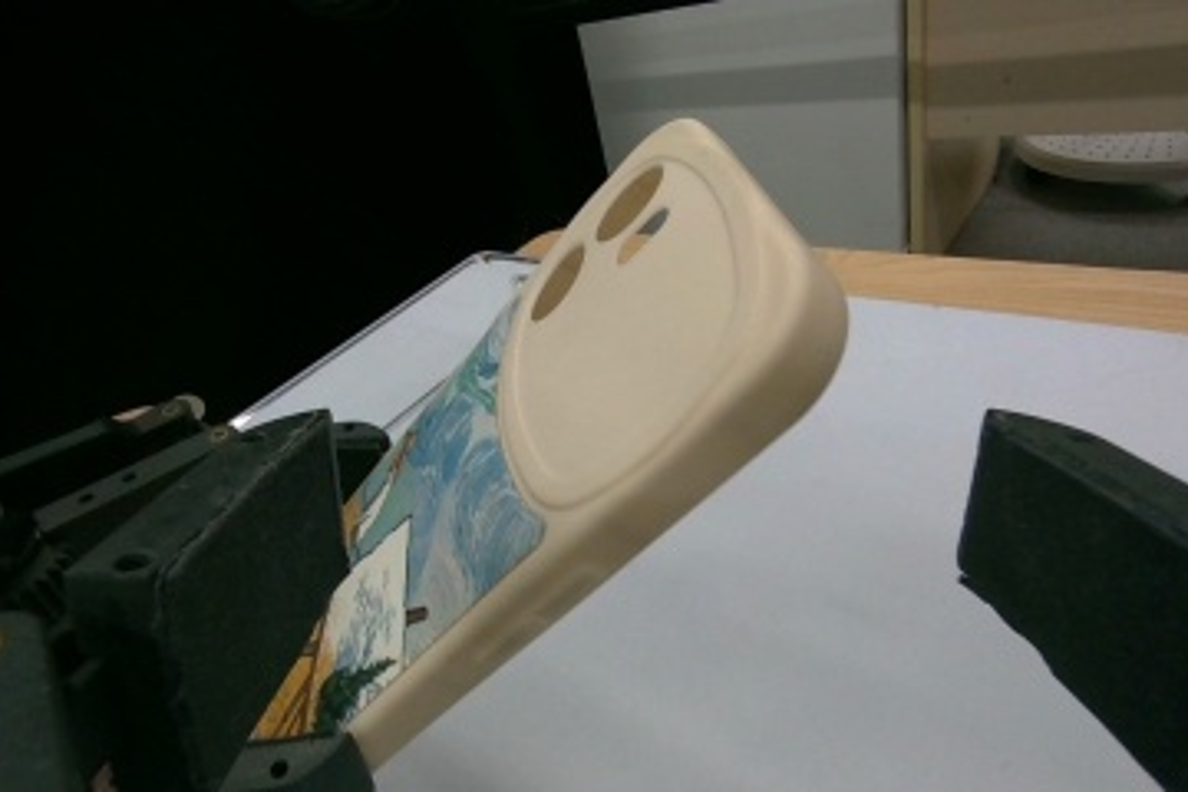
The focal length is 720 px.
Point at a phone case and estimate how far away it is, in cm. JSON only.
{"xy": [651, 358], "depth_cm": 10.4}
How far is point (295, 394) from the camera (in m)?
0.528
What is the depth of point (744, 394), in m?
0.088
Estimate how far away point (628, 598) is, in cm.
30.6
